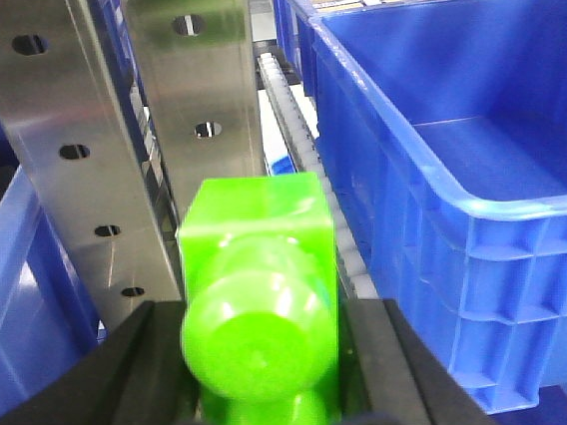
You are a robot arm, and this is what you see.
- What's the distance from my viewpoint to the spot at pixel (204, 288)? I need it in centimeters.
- Roughly 8.9 centimeters from the viewpoint.
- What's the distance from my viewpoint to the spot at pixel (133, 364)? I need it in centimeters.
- Roughly 8.9 centimeters from the viewpoint.
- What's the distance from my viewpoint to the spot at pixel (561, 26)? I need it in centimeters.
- Roughly 58.0 centimeters from the viewpoint.
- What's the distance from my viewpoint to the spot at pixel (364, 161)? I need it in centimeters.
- Roughly 40.0 centimeters from the viewpoint.
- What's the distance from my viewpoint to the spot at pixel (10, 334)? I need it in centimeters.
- Roughly 22.1 centimeters from the viewpoint.
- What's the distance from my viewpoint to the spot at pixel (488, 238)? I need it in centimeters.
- Roughly 24.7 centimeters from the viewpoint.
